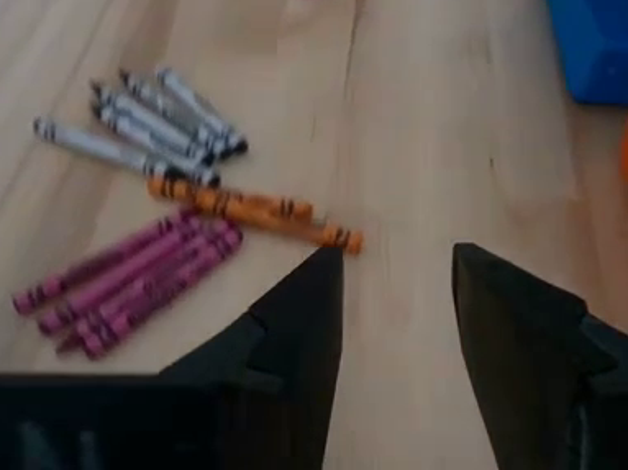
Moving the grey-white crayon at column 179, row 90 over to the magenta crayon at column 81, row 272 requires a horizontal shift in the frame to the left.
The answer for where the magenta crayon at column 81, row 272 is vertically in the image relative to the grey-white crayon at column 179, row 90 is down.
